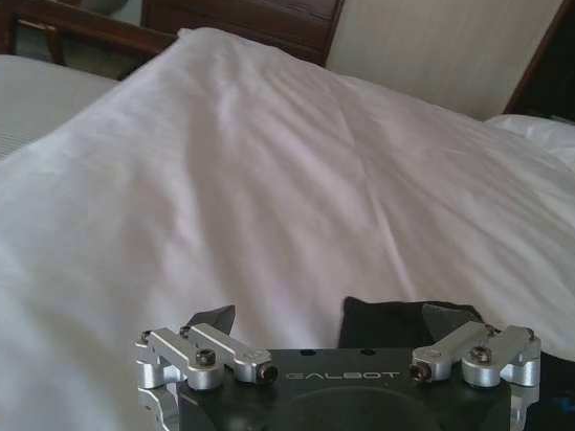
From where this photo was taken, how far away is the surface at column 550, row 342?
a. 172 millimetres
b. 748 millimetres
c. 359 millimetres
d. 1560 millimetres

c

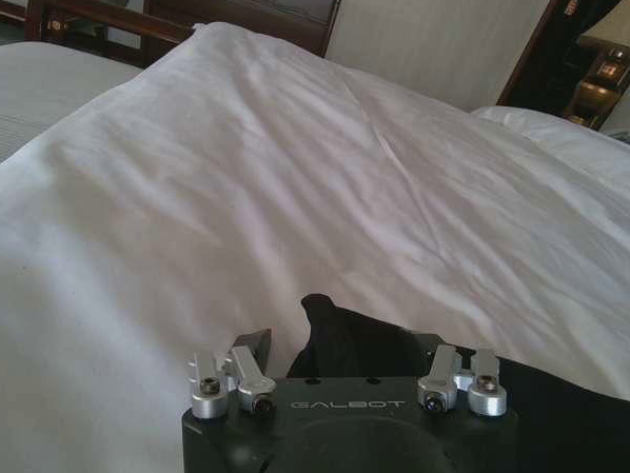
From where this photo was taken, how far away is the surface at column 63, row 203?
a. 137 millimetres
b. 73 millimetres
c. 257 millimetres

c

